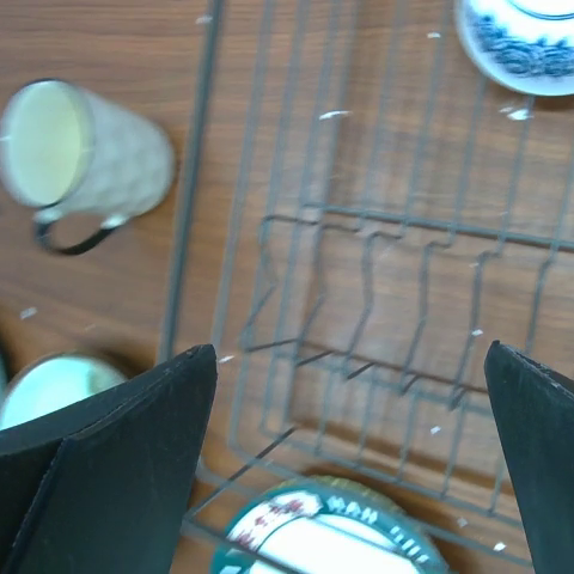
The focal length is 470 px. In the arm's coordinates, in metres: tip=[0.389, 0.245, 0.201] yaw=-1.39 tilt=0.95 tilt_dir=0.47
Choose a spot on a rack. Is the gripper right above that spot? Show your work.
Rack: at (440, 311)
Spot straight below the gripper: (450, 325)
Offset right in the image ≈ -0.006 m
Offset up in the image ≈ 0.009 m
Image right, in the arm's axes = (cos(yaw), sin(yaw)) = (cos(-1.39), sin(-1.39)) = (0.180, -0.984)
Image up, in the arm's axes = (-sin(yaw), cos(yaw)) = (0.984, 0.180)
Move = offset right * image right + offset up * image up = -0.006 * (0.180, -0.984) + 0.009 * (0.984, 0.180) = (0.008, 0.008) m
Target = tip + move = (0.389, 0.245) + (0.008, 0.008) = (0.397, 0.253) m
Distance to move = sqrt(0.008^2 + 0.008^2) = 0.011 m
Lined up (within 0.02 m)? 0.011 < 0.02, so yes
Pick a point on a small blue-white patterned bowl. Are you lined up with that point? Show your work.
Small blue-white patterned bowl: at (560, 42)
Spot straight below the gripper: (450, 325)
Offset right in the image ≈ 0.067 m
Offset up in the image ≈ 0.145 m
Image right, in the arm's axes = (cos(yaw), sin(yaw)) = (cos(-1.39), sin(-1.39)) = (0.180, -0.984)
Image up, in the arm's axes = (-sin(yaw), cos(yaw)) = (0.984, 0.180)
Move = offset right * image right + offset up * image up = 0.067 * (0.180, -0.984) + 0.145 * (0.984, 0.180) = (0.155, -0.040) m
Target = tip + move = (0.389, 0.245) + (0.155, -0.040) = (0.544, 0.205) m
Distance to move = sqrt(0.155^2 + (-0.040)^2) = 0.160 m
Lined up (within 0.02 m)? 0.160 >= 0.02, so no
